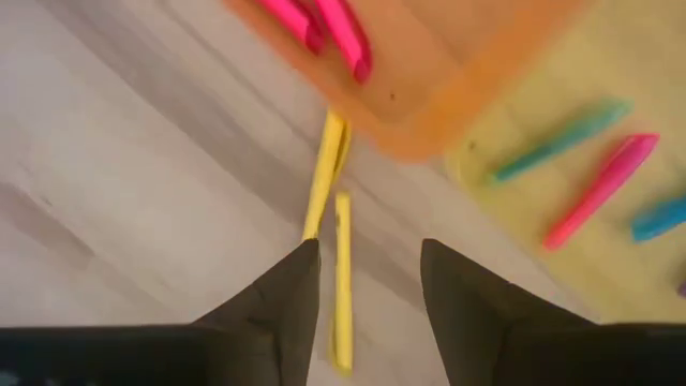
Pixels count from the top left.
> If a spotlight crossed the photo starting at the right edge, would it light the yellow tray at 617,58 before or after lighting the centre?
(1) after
(2) before
2
> If the pink marker at 632,153 slid a bit leftward in the camera's view, would the room between it and the gripper become larger or smaller?
(1) larger
(2) smaller
2
